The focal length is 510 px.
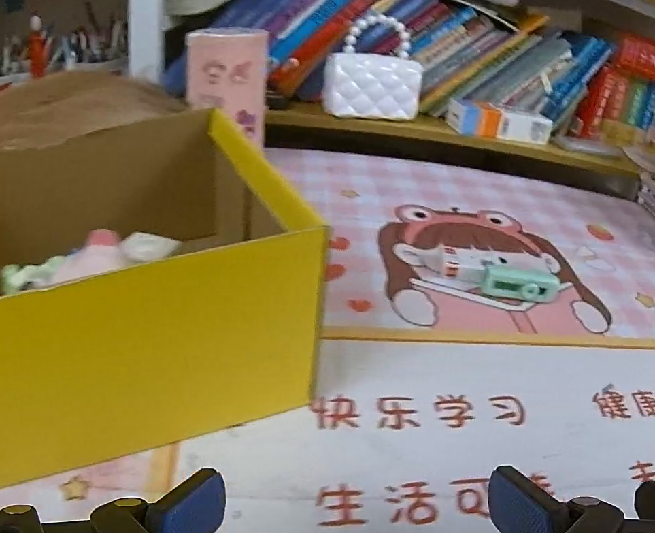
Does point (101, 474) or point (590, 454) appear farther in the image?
point (590, 454)

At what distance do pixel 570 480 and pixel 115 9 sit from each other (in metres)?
0.923

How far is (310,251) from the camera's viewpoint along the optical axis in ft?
0.741

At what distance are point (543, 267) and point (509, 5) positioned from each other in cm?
40.7

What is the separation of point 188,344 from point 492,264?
0.913ft

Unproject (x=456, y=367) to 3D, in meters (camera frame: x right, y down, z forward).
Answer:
(0.085, 0.065, 0.323)

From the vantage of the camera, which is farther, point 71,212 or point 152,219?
point 152,219

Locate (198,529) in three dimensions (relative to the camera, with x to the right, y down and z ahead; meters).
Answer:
(-0.032, 0.062, 0.108)

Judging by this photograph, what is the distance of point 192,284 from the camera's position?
20.5cm

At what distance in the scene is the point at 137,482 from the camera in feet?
0.750

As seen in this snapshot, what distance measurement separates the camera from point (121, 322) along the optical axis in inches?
7.77

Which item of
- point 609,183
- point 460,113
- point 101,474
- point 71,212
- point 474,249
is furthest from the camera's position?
point 609,183

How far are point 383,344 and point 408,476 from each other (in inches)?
4.18

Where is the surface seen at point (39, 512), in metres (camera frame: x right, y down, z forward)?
(-0.148, 0.116, 0.204)

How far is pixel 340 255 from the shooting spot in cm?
42.7

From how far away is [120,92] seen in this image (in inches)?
19.36

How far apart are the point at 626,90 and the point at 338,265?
64.5 cm

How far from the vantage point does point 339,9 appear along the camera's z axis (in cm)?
62.2

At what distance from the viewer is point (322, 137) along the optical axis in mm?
698

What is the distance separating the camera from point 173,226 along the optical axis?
15.99 inches

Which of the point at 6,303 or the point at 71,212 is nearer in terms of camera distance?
the point at 6,303

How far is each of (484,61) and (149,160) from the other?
0.492 m

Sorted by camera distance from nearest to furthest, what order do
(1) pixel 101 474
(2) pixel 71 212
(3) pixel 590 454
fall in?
(1) pixel 101 474 → (3) pixel 590 454 → (2) pixel 71 212
